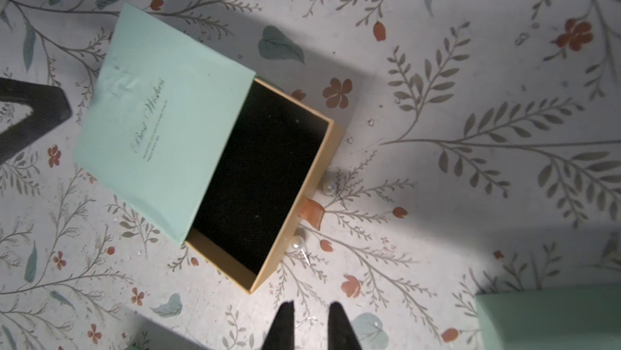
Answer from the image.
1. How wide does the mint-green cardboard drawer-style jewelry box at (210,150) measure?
Approx. 9.0 cm.
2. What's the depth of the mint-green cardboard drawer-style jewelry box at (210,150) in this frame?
Approx. 13.1 cm.
